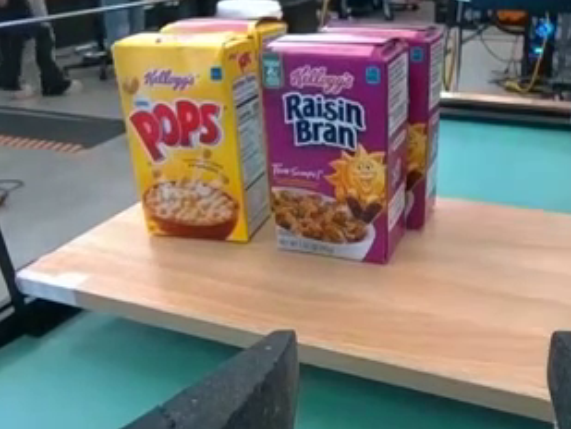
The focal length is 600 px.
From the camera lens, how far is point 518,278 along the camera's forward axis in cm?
32.6

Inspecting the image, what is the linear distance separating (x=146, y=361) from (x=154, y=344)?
0.02m

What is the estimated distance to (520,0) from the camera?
1.06 m

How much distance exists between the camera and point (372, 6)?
505.5 centimetres

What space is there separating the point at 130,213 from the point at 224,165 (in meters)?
0.11

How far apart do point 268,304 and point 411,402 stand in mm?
92

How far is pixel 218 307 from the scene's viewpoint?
0.33m

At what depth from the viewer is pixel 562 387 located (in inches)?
3.60

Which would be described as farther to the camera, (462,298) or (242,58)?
(242,58)

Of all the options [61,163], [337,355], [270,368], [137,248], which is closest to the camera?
[270,368]

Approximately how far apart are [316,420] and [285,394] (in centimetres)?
22.1

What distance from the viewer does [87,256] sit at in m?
0.40

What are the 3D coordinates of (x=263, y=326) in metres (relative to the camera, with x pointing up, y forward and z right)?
(-0.058, 0.309, -0.011)

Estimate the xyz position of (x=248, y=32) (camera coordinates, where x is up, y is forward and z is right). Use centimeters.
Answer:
(11.1, 38.1, -2.1)

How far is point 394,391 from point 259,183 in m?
0.16

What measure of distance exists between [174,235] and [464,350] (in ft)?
0.69

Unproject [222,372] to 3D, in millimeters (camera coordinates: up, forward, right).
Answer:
(-23, 87, -9)

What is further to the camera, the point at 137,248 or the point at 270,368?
the point at 137,248

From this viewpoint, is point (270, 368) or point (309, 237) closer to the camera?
point (270, 368)

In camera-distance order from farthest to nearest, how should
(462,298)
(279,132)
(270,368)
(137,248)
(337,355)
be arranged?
(137,248)
(279,132)
(462,298)
(337,355)
(270,368)

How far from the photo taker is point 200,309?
328mm

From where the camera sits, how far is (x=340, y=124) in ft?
1.06

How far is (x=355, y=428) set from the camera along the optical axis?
29.2 cm
